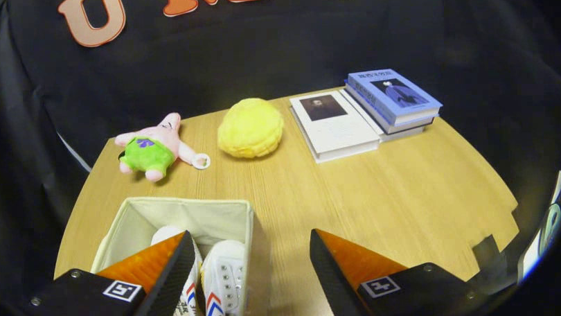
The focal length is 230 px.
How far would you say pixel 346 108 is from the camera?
60.3 centimetres

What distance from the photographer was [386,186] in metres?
0.433

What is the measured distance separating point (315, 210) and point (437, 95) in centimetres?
95.4

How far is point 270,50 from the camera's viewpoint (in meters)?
0.664

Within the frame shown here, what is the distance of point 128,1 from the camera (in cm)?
42.7

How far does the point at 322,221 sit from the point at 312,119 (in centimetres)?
30.6

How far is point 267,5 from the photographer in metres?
0.549

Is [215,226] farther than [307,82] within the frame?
No

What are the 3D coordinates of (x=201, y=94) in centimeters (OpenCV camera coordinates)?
(-27.7, -25.7, 73.9)

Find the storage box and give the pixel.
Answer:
(244, 231)

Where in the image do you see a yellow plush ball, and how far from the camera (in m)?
[251, 128], 0.472 m

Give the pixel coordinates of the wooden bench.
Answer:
(397, 196)

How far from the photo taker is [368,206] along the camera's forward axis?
1.319ft

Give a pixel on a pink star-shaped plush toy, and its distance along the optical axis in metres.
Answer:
(157, 147), 0.463 metres

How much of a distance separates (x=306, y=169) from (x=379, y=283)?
418 mm

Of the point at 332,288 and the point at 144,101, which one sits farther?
the point at 144,101

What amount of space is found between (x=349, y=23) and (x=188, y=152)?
702 millimetres

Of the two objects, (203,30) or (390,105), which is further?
(203,30)

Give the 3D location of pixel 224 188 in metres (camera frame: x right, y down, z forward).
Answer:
(-0.119, 0.077, 0.471)

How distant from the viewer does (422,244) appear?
1.030ft

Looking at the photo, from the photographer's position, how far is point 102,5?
1.304 feet
